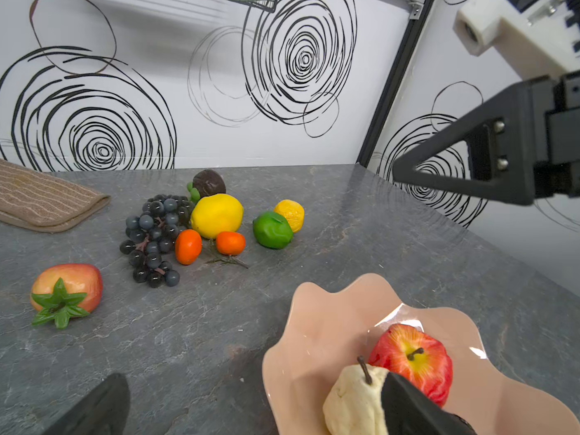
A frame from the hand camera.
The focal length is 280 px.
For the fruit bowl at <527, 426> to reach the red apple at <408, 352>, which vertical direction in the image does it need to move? up
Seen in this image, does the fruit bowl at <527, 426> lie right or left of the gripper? right
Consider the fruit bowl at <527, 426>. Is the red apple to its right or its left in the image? left
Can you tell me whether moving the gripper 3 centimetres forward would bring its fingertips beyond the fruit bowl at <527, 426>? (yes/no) no
